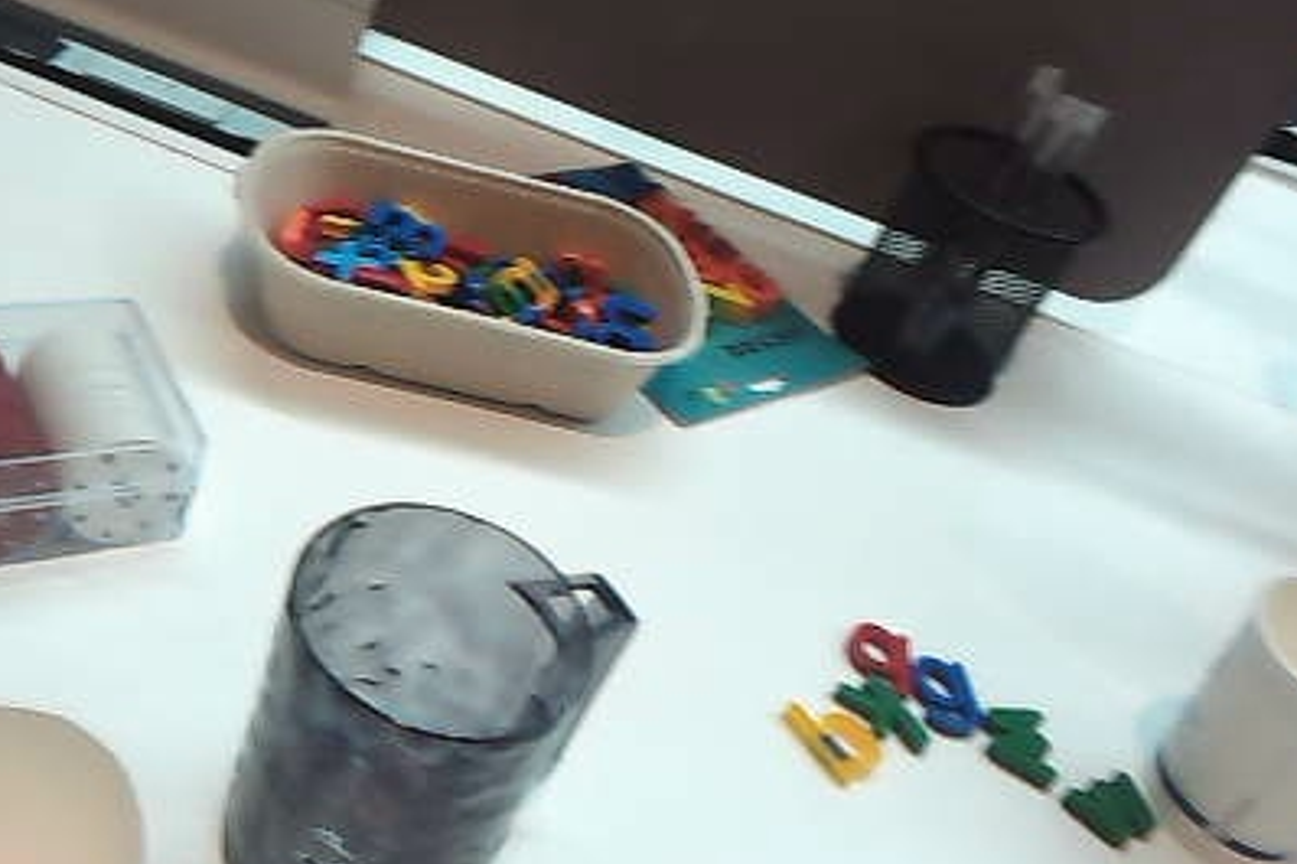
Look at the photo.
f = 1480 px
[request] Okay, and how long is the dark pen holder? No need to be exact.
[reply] 119 mm
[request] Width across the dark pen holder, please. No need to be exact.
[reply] 75 mm
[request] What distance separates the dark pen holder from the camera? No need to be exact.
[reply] 642 mm
